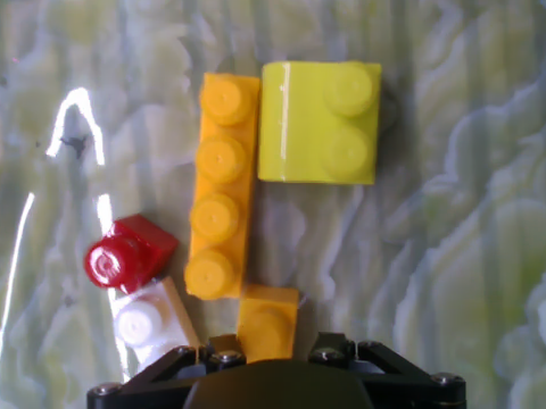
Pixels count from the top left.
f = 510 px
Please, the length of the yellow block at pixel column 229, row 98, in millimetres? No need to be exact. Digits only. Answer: 116
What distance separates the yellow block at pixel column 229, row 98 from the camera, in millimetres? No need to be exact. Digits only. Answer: 263
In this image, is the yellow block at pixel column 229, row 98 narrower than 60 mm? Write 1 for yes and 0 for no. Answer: 1
